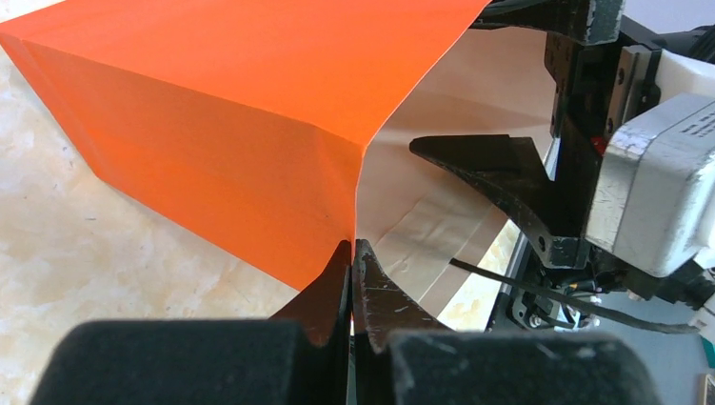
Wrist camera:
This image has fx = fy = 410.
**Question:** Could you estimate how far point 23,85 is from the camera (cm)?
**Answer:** I'd say 29.4 cm.

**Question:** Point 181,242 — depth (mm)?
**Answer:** Looks like 320 mm.

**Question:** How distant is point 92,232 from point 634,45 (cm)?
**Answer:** ~33.7 cm

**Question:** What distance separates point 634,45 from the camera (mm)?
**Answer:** It's 158 mm away.

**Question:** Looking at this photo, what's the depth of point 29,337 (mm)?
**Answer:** Somewhere near 260 mm.

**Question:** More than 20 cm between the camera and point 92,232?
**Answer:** yes

